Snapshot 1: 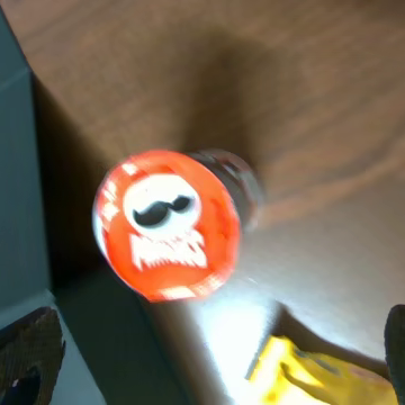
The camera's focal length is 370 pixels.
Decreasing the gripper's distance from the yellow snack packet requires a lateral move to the right.
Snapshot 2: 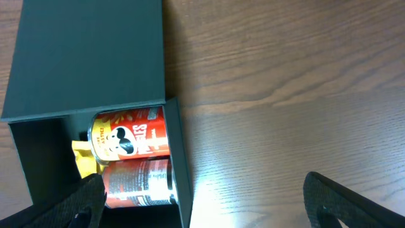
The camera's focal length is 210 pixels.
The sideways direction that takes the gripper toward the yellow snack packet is left.
